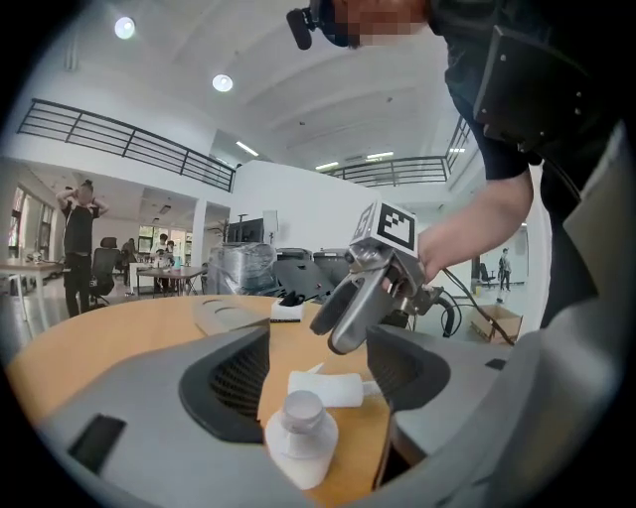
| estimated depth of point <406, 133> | 461.9 centimeters |
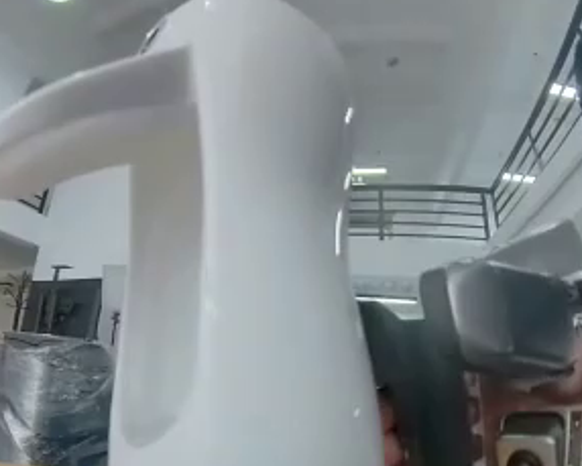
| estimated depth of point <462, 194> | 492.7 centimeters |
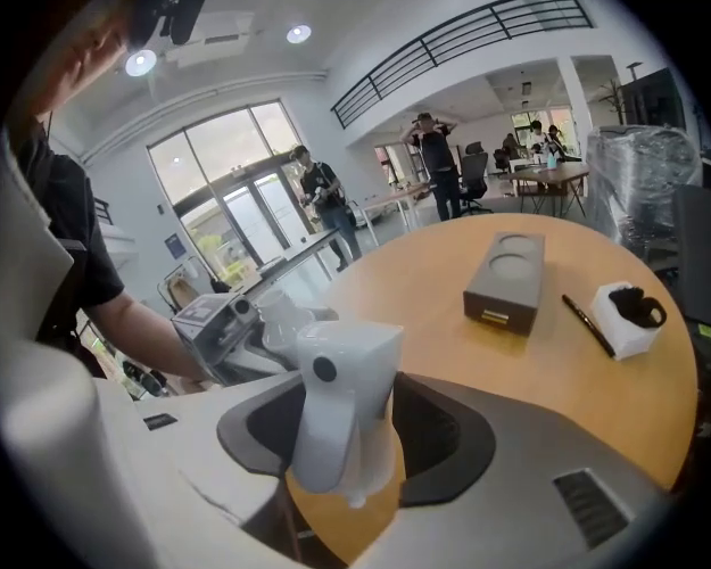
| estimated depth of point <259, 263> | 418.9 centimeters |
